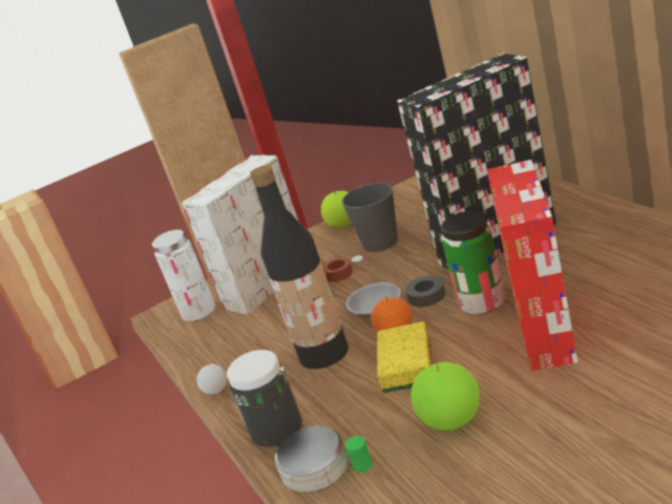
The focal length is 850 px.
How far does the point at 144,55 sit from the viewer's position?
263.8 centimetres

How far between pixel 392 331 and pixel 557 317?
0.248 m

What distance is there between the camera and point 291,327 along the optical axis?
1204mm

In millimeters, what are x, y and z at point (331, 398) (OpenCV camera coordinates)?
(-6, 198, 1157)

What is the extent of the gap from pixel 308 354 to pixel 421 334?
0.166m

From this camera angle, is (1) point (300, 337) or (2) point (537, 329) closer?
(2) point (537, 329)

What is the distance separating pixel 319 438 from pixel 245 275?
434 millimetres

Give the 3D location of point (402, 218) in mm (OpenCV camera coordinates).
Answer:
(123, -61, 1572)

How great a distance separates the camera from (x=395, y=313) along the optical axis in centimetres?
121.2

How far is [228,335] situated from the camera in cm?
137.9

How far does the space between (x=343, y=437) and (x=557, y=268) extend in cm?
33.8

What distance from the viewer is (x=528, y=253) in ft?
3.311

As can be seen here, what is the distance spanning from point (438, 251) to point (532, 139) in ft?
0.749

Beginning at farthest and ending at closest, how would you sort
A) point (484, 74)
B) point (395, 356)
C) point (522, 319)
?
1. point (484, 74)
2. point (395, 356)
3. point (522, 319)

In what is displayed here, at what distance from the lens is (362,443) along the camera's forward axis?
1004 millimetres

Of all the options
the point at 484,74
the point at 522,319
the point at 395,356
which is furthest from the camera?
the point at 484,74

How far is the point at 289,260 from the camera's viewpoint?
1143mm

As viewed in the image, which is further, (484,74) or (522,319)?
(484,74)

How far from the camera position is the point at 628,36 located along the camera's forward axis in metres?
1.238

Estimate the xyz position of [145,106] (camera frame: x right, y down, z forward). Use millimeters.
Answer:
(-599, -457, 2686)

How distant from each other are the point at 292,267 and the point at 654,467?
51.0 centimetres

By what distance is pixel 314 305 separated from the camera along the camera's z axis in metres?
1.180
